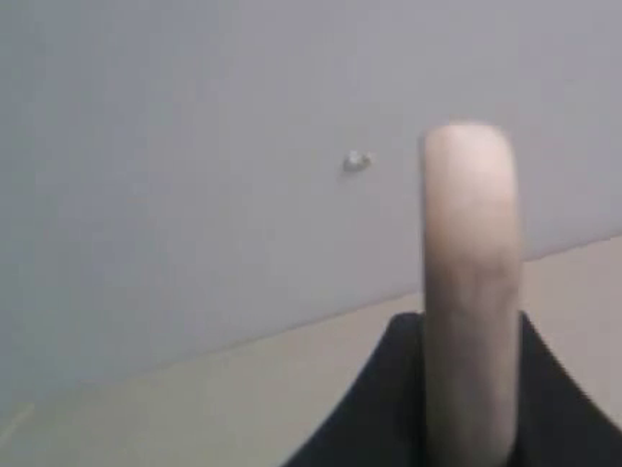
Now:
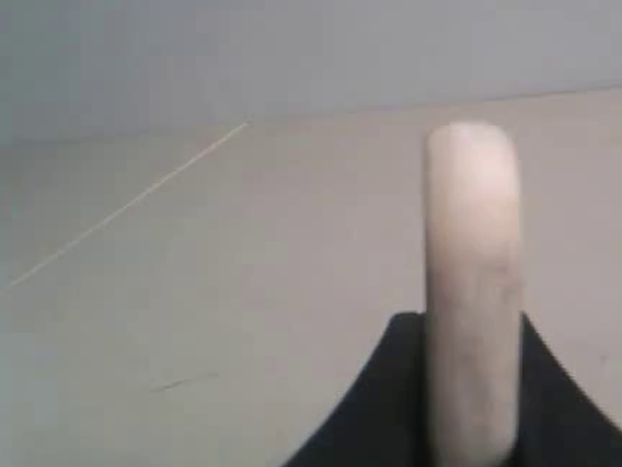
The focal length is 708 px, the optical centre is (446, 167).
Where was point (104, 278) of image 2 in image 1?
out of view
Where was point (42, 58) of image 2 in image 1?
out of view
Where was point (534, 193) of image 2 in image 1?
hidden
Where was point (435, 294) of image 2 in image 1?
moved
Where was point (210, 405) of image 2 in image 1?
out of view
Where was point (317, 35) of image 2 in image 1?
[106, 297]
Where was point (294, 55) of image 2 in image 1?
[83, 322]
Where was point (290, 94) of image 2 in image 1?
[86, 363]
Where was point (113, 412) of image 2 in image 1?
out of view
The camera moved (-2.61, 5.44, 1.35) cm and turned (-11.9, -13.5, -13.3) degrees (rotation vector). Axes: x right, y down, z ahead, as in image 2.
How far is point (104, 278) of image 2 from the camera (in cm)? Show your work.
Match in image 1: out of view, so can't triangulate
Depth ≈ 61.1 cm
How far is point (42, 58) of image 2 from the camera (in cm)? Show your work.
Match in image 1: out of view, so can't triangulate
Depth ≈ 110.1 cm
